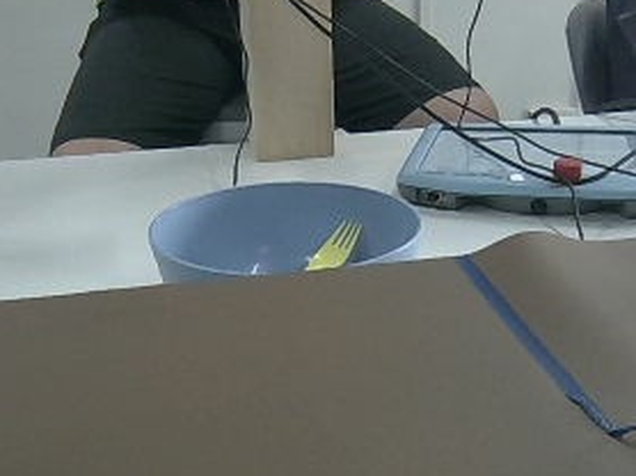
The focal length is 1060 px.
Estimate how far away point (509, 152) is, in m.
1.13
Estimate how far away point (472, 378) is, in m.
0.54
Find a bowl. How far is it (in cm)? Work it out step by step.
Position in the image: (250, 229)
Opposite edges: (149, 238), (418, 216)
Size in the image = √((418 − 149)² + (238 − 216)²) = 270 px
True size ≈ 19.6 cm
Distance = focal length × true size / size in the image = 1060 × 19.6 / 270 = 76.9 cm
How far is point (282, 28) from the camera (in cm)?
117.0
